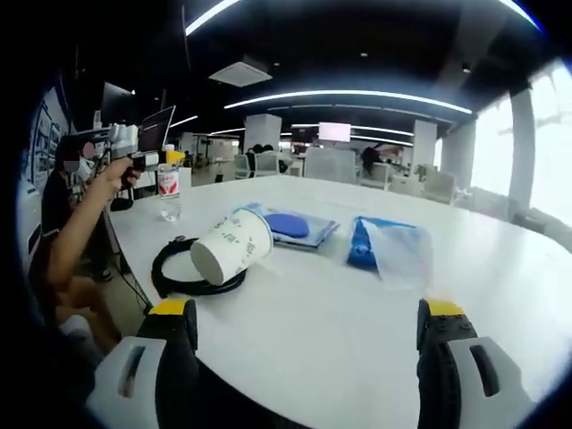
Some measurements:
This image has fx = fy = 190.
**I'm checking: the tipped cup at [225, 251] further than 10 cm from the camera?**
yes

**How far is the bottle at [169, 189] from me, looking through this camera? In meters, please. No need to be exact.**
About 0.35 m from the camera.

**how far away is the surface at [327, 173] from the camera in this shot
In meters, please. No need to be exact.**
Approximately 1.61 m.

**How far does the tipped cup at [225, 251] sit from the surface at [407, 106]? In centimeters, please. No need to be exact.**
563 cm or so.

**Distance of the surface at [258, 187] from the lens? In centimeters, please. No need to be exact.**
83 cm or so.

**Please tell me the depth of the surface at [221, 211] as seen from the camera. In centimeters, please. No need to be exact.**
Around 47 cm.

